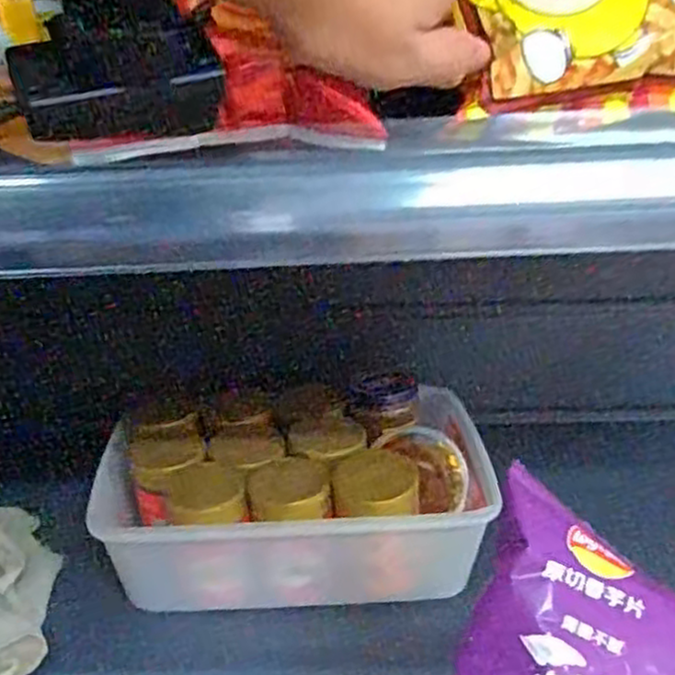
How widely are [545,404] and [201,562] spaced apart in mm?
455

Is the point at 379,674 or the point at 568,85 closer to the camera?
the point at 568,85

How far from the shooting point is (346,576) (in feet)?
1.828

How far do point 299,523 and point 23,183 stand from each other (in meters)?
0.295

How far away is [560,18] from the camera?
348mm

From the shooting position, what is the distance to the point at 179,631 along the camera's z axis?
0.548 m

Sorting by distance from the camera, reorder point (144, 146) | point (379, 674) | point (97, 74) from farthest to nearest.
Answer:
point (379, 674) > point (144, 146) > point (97, 74)

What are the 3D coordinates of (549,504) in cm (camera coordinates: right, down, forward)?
(9.6, 7.9, 33.6)

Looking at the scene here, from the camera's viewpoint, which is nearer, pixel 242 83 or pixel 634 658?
pixel 634 658

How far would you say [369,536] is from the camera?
0.532 meters

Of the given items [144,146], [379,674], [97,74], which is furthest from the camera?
[379,674]

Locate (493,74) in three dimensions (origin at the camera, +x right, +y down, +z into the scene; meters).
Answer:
(0.064, -0.106, 0.346)

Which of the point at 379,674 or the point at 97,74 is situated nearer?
the point at 97,74

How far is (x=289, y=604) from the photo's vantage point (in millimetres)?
563

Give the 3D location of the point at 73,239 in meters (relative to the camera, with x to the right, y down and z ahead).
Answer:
(-0.125, -0.042, 0.354)

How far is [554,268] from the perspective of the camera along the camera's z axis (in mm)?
763

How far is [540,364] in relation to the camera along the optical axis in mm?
818

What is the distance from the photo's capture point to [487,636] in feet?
1.004

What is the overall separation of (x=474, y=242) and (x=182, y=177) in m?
0.134

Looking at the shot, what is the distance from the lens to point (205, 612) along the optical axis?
1.841 ft

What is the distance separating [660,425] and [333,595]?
1.445ft

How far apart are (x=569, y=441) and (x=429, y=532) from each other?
1.168 ft

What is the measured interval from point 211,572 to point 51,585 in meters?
0.148
